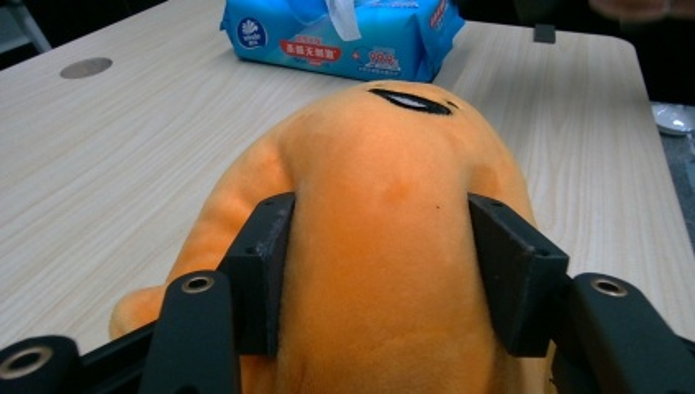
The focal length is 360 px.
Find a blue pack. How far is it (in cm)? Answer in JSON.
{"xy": [366, 40], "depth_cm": 28.9}
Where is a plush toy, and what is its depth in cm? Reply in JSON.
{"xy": [358, 301], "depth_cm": 7.7}
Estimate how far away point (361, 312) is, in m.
0.077
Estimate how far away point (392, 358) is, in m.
0.074
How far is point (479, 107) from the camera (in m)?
0.286
